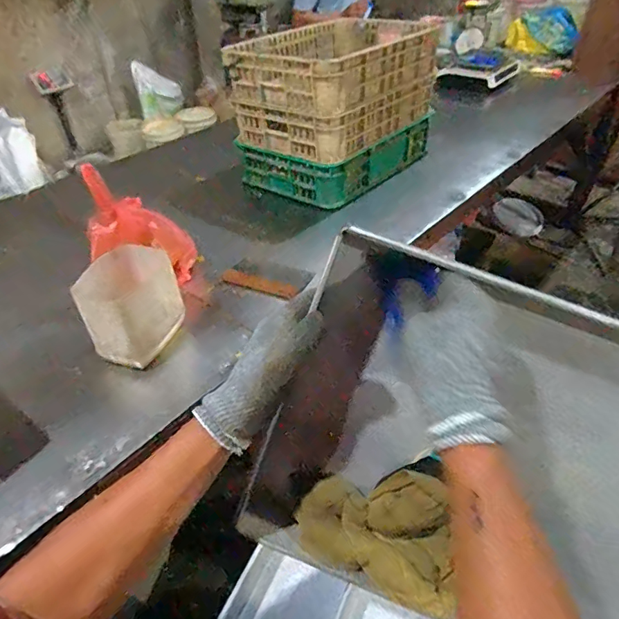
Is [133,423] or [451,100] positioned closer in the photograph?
[133,423]

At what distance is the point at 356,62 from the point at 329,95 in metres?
0.104

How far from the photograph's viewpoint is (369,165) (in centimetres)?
147.7

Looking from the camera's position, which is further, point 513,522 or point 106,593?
point 106,593

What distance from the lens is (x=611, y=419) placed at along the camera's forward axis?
1.584ft

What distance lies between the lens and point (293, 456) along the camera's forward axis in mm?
515

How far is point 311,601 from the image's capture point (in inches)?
26.23

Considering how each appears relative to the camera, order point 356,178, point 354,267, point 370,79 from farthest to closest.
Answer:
point 356,178
point 370,79
point 354,267

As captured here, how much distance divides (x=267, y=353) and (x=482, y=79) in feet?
7.826

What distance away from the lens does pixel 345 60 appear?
118.6cm

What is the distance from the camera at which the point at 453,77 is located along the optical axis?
237.9 centimetres

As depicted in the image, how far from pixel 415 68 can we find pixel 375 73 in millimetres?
206

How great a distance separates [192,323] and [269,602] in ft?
1.854

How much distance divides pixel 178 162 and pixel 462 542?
63.46 inches

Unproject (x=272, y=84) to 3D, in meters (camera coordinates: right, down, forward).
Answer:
(-0.103, -0.627, 1.306)

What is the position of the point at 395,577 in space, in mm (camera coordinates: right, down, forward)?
(89, 277, 486)

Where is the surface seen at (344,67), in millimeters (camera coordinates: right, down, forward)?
(88, -608, 1179)

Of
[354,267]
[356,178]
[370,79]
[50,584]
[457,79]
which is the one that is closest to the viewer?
[50,584]

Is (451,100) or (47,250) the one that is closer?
(47,250)

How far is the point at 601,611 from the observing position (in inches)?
21.30

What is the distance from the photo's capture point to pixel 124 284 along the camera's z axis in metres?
0.899

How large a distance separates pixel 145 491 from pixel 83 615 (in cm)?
9.6

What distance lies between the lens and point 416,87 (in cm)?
146.6
